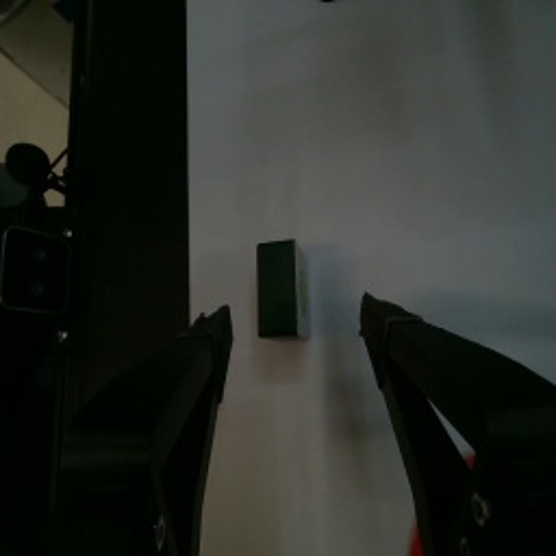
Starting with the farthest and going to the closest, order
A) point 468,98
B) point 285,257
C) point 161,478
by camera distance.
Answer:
point 468,98 → point 285,257 → point 161,478

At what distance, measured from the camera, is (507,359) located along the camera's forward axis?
87mm

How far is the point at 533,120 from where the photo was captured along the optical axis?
186 millimetres

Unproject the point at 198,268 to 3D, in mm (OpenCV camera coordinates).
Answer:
(-54, -5, 226)

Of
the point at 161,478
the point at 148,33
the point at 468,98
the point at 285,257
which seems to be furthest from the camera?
the point at 148,33

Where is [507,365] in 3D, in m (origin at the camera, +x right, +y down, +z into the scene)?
(0.057, 0.016, 0.084)

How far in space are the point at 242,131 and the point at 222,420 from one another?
0.470 feet

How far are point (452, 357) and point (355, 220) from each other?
12.1cm

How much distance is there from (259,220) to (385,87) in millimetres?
100

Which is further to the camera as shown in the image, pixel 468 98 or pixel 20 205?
pixel 20 205

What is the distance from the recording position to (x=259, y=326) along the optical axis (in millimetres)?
171

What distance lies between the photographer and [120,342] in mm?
234

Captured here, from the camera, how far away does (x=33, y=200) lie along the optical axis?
0.805 feet

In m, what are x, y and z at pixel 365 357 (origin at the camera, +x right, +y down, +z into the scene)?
(0.048, 0.033, 0.190)

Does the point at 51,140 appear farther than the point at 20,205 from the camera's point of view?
Yes

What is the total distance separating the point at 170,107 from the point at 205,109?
3.0cm

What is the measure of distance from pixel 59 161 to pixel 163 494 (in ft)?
0.833

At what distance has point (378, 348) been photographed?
0.127m

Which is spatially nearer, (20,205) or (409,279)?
(409,279)

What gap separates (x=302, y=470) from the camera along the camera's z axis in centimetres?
19.0

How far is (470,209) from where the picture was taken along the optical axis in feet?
0.614

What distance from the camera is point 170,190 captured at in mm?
242

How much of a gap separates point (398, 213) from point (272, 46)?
0.126m
